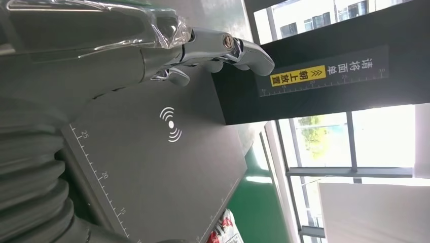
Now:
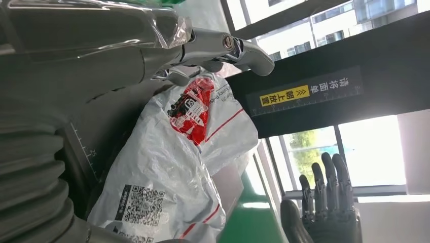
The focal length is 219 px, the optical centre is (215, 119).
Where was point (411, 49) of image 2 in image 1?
out of view
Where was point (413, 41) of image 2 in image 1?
out of view
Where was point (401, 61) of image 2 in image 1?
out of view
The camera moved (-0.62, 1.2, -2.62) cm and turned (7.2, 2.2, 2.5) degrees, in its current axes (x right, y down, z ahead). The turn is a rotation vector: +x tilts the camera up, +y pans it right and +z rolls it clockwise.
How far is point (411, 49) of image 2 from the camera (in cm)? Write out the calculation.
Match in image 1: out of view, so can't triangulate
Estimated depth ≈ 33.0 cm
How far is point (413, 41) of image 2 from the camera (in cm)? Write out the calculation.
Match in image 1: out of view, so can't triangulate
Estimated depth ≈ 32.8 cm
